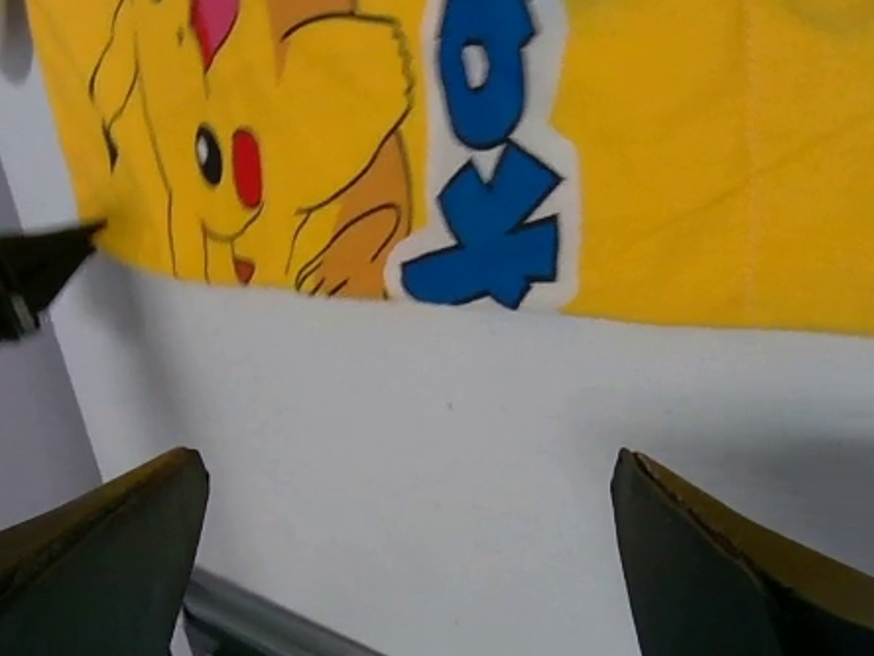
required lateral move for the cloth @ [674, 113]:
right
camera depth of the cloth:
183 mm
